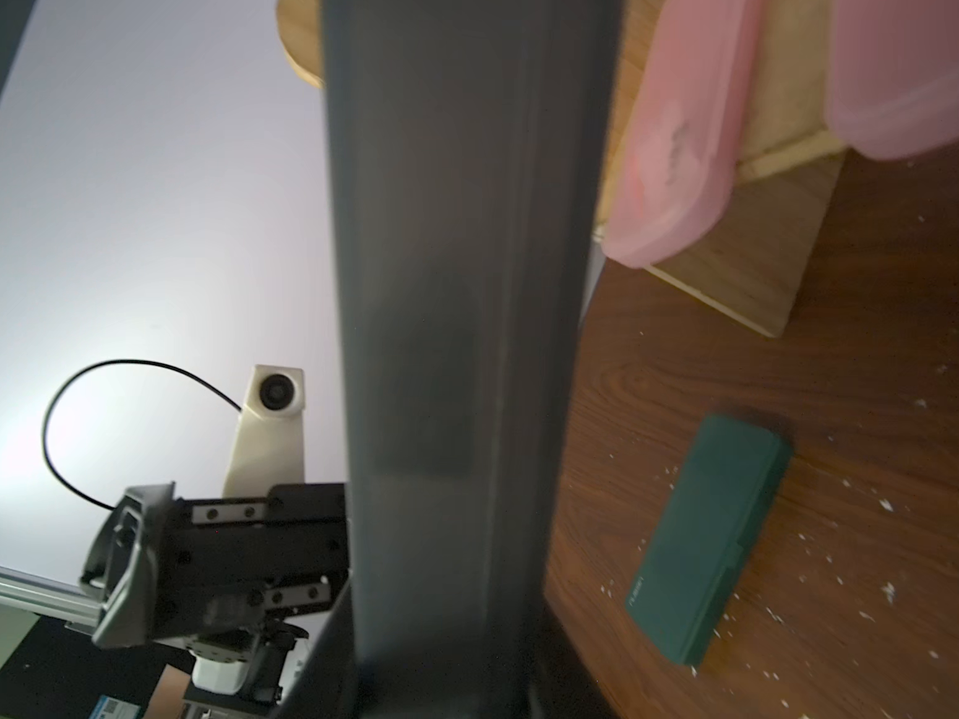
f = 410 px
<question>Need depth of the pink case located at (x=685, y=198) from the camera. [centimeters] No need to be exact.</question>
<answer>21 cm</answer>
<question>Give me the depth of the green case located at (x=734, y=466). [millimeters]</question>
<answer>351 mm</answer>
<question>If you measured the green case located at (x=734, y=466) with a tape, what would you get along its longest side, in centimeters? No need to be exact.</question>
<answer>20 cm</answer>
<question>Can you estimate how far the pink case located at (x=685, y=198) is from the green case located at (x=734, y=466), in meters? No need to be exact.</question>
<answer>0.25 m</answer>
